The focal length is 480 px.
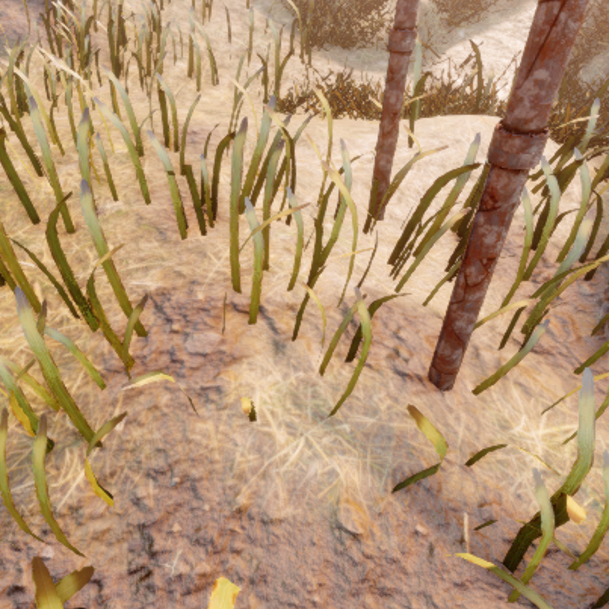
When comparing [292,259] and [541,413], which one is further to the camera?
[292,259]

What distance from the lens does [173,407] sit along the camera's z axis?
8.40 feet

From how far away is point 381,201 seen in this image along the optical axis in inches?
168

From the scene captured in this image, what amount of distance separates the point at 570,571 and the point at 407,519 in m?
0.82

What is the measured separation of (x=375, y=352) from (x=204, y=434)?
1.17 metres

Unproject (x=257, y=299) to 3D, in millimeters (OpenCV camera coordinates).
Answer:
(-292, -25, 2874)

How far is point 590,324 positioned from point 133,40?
29.4ft

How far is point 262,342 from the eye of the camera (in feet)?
9.48

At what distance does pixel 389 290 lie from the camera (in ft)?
12.4

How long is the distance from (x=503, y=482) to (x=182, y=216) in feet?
8.97

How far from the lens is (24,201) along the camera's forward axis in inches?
146

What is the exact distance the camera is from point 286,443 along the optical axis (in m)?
2.44

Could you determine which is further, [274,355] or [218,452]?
[274,355]

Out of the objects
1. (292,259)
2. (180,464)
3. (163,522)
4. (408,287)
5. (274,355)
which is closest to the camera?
(163,522)

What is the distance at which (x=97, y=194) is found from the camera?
4147 millimetres

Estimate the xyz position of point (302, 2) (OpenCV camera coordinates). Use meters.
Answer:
(-0.08, -6.24, 10.12)

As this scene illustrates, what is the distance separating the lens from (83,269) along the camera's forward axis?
3494 mm

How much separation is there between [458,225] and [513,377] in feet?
5.87

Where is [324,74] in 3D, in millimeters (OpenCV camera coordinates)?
(314, -4197, 8989)

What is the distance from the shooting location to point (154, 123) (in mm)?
5198

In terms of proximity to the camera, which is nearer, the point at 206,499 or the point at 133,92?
the point at 206,499

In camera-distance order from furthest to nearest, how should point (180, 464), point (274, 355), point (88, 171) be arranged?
point (88, 171), point (274, 355), point (180, 464)

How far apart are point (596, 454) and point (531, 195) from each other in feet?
10.2
